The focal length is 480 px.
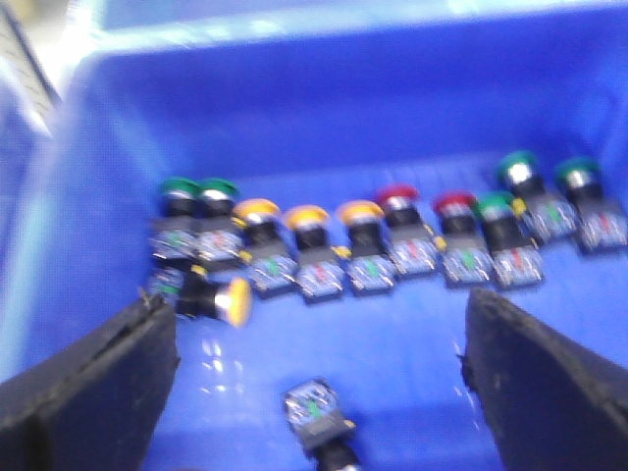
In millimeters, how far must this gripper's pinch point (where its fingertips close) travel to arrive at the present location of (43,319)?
190

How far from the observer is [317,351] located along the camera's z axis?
37.8 cm

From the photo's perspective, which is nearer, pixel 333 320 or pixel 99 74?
pixel 99 74

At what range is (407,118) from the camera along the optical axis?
412mm

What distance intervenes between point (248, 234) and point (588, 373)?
1.123 ft

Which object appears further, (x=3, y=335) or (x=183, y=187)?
(x=183, y=187)

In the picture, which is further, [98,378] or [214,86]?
[214,86]

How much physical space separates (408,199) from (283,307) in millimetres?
140

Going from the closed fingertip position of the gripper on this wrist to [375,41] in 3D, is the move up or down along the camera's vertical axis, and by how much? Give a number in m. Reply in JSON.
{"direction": "up", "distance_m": 0.156}

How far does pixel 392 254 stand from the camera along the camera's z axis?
15.43 inches

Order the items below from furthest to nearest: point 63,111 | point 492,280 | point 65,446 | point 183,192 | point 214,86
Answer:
point 183,192 > point 492,280 > point 214,86 > point 63,111 > point 65,446

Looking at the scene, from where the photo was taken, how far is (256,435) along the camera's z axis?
349 mm

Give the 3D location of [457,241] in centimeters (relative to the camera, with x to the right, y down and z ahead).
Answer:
(11.6, 2.2, 39.3)

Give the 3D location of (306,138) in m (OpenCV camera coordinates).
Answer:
(-0.007, -0.066, 0.420)

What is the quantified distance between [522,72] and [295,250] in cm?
23.1

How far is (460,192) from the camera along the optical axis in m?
0.413

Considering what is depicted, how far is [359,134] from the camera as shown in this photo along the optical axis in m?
0.423

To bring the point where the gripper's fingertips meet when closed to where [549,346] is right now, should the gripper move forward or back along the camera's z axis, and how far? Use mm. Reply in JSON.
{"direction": "back", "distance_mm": 31}

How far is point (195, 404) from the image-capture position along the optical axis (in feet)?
1.177

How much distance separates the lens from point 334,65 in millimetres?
357

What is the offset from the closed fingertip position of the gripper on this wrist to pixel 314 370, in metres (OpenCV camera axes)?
(0.000, 0.086, 0.254)

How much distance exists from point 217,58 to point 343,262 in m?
0.187

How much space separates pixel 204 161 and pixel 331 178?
0.389 feet

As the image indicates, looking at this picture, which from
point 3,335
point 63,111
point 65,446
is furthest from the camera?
point 63,111

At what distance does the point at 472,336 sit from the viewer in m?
0.111

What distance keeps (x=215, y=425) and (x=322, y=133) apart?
0.244m

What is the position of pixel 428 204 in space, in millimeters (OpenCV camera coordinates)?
(103, -10, 442)
